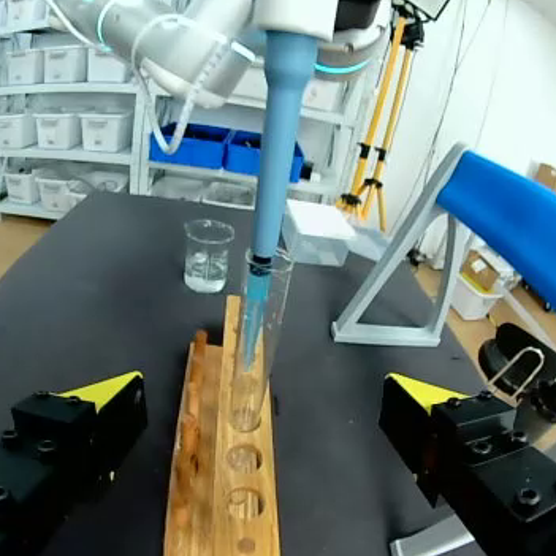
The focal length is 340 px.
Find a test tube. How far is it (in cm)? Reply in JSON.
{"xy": [268, 274], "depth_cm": 13.3}
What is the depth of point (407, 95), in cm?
207.6
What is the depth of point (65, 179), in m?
1.86
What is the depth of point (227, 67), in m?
0.31
